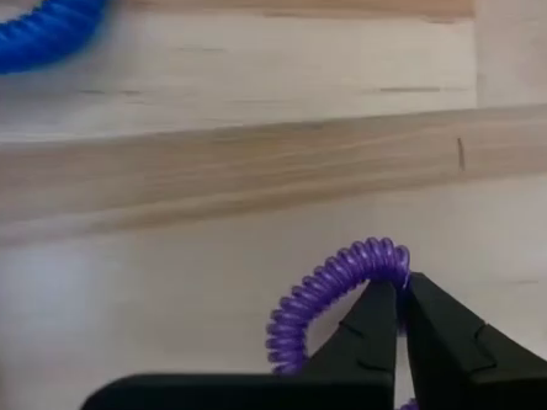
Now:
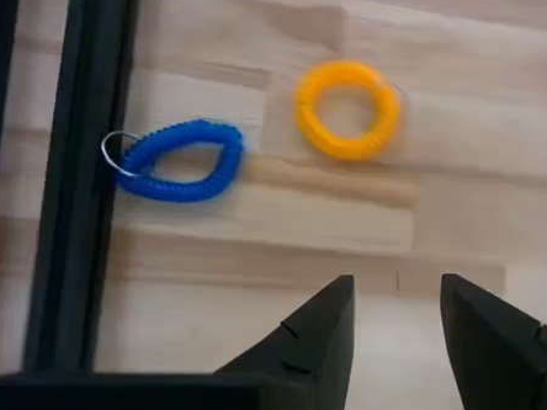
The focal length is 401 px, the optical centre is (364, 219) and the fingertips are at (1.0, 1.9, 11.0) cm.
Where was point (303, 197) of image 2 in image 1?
[259, 25]
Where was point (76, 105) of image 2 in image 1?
out of view
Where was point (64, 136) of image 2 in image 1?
out of view
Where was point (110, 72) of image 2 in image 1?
out of view
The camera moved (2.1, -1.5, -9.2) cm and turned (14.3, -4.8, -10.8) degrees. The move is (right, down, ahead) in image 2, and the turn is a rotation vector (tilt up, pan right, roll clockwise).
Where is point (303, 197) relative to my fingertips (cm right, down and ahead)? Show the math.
Same point in image 1: (259, 25)
Lens distortion: small
Corrected for the turn = (259, 25) rotated by (-14.3, 4.8, 10.8) degrees = (327, 127)
Parallax in y = 127 - 197 = -70 px
Pixels from centre = 127 - 219 = -92 px
Depth = (focal length × move down - pixels from centre × move ahead) / parallax = (401 × (-1.5) - (-92) × (-9.2)) / (-70) = (-601.5 - 846.4) / (-70) = -1447.9 / (-70) = 20.7 cm
Right of the camera = (x - centre x) × depth / focal length = (303 - 364) × 20.7 / 401 = -3.1 cm
Down from the camera = (y - centre y) × depth / focal length = (197 - 219) × 20.7 / 401 = -1.1 cm
Offset = (right, down, depth) - fingertips = (-3.1, -1.1, 20.7) - (1.0, 1.9, 11.0) = (-4.1, -3.0, 9.7) cm
If I closed now, would that point be between the fingertips? no
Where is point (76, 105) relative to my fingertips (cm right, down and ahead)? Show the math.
Same point in image 1: out of view, so can't triangulate
Depth ≈ 17.5 cm
Right of the camera ≈ -12.7 cm
Down from the camera ≈ -5.1 cm
Offset = (right, down, depth) - fingertips = (-12.7, -5.1, 17.5) - (1.0, 1.9, 11.0) = (-13.7, -7.0, 6.5) cm
If I closed now, would that point be between the fingertips? no
